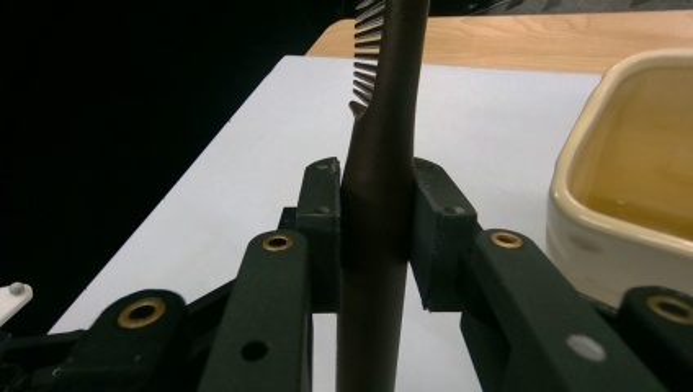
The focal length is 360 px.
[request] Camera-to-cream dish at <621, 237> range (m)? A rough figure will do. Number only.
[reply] 0.11
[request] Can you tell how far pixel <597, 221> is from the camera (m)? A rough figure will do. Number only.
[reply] 0.11
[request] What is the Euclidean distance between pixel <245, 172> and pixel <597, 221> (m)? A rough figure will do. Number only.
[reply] 0.33
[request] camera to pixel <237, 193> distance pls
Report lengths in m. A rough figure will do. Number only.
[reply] 0.37
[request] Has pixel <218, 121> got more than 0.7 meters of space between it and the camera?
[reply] yep
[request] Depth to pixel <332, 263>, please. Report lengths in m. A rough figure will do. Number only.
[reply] 0.08
